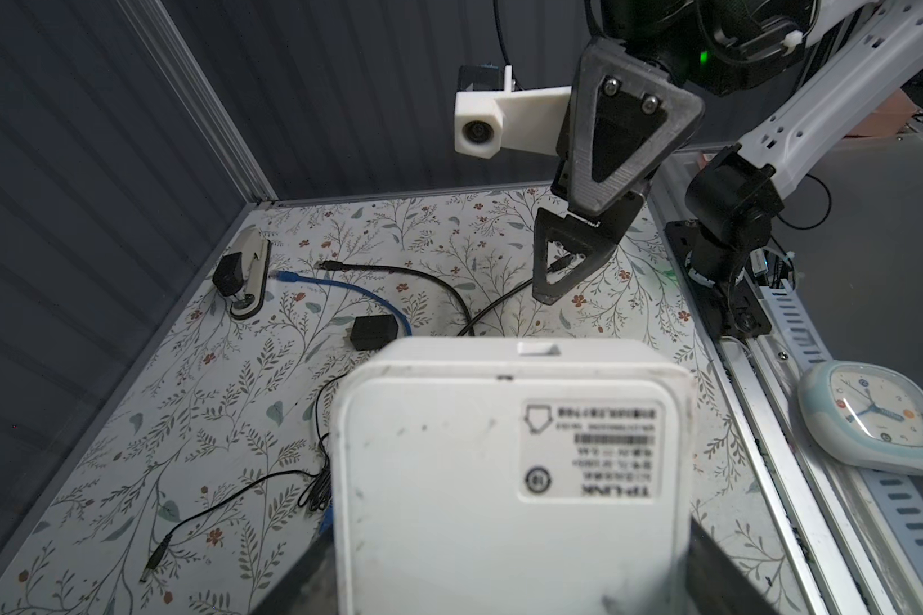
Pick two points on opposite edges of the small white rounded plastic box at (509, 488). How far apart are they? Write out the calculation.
Real size ≈ 6.9 cm
Endpoints: (333, 489), (690, 487)
Apparent size = √((690 - 333)² + (489 - 487)²) = 357 px
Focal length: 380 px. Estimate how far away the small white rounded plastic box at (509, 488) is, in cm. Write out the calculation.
Depth = focal length × real size / apparent size = 380 × 6.9 / 357 = 7.3 cm
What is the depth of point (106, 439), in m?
0.429
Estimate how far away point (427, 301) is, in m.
0.523
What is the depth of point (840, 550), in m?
0.317
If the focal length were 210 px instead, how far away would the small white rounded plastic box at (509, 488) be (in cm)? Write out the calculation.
Depth = focal length × real size / apparent size = 210 × 6.9 / 357 = 4.1 cm
